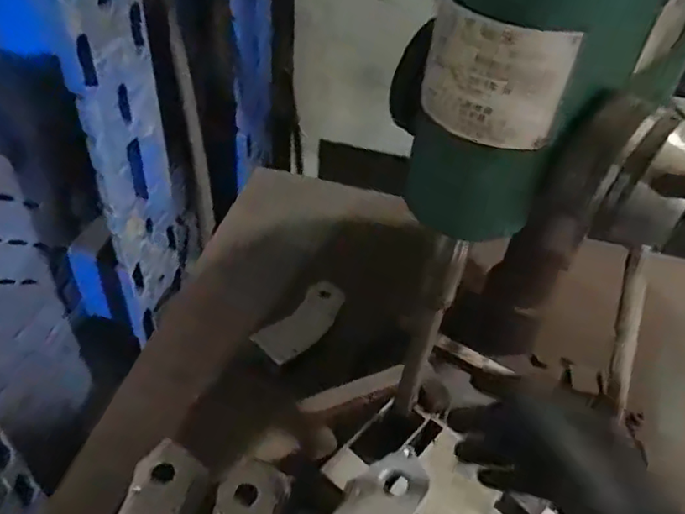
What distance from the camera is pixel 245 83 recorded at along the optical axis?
1165mm

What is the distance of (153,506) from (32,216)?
48.0 cm

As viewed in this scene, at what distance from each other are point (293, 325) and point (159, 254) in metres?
0.337

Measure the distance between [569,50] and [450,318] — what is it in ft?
1.505

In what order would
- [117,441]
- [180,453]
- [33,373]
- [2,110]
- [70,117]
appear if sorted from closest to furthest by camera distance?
1. [180,453]
2. [117,441]
3. [2,110]
4. [70,117]
5. [33,373]

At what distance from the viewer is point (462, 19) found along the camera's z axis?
0.863ft

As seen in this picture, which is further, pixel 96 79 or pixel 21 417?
pixel 21 417

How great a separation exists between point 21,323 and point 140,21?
19.54 inches

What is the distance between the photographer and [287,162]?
153.9 cm

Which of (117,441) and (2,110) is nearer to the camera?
(117,441)

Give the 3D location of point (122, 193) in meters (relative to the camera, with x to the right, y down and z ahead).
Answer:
(-0.321, -0.093, 0.851)

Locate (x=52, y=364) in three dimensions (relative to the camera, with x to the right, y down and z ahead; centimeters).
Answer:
(-50.2, 18.7, 101.3)

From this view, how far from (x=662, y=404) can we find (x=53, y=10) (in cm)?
85.2

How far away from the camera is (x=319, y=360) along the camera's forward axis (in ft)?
2.423

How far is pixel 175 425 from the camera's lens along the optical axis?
2.241 ft

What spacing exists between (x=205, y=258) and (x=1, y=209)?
0.899 feet

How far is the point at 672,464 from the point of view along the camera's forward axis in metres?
0.693

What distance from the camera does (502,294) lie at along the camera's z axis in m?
0.662

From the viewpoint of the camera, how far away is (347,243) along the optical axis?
2.903 feet

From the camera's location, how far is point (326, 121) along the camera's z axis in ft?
4.956

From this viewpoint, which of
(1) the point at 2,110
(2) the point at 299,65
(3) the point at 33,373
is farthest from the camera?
(2) the point at 299,65

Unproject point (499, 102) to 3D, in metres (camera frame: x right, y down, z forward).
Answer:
(0.075, -0.074, 0.276)

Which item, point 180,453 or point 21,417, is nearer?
point 180,453
